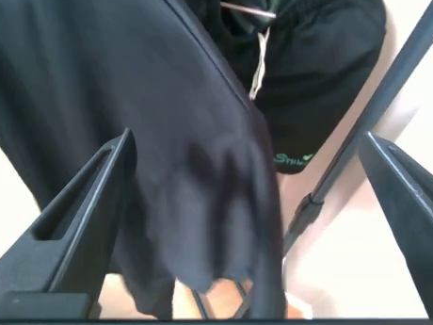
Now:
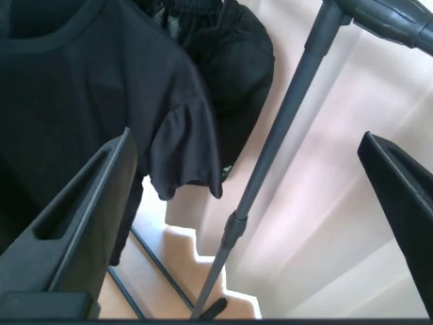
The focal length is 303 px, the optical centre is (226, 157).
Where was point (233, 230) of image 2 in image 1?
[305, 214]
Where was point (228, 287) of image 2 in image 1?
[285, 287]
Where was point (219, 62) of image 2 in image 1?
[320, 30]
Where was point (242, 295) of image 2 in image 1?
[299, 302]
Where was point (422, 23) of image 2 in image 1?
out of view
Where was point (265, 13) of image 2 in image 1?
out of view
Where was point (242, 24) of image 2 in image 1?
out of view
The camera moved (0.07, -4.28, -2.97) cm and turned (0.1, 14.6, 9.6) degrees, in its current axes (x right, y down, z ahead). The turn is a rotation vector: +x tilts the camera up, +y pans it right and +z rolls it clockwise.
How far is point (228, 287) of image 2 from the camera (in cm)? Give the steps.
Same point in image 1: (285, 287)
Lens distortion: small
Corrected for the turn = (285, 287) rotated by (-0.1, -14.6, -9.6) degrees = (228, 279)
Shift in y = 279 - 287 = -8 px, too small to triangulate
Estimated depth ≈ 123.3 cm
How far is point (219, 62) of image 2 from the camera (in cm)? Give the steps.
Same point in image 1: (320, 30)
Lens distortion: small
Corrected for the turn = (320, 30) rotated by (-0.1, -14.6, -9.6) degrees = (219, 28)
Shift in y = 28 - 62 = -34 px
Pixels from centre = 28 - 157 = -129 px
Depth = (focal length × move down - pixels from centre × move ahead) / shift = (303 × (-4.28) - (-129) × (-2.97)) / (-34) = (-1296.84 - 383.13) / (-34) = -1679.97 / (-34) = 49.4 cm
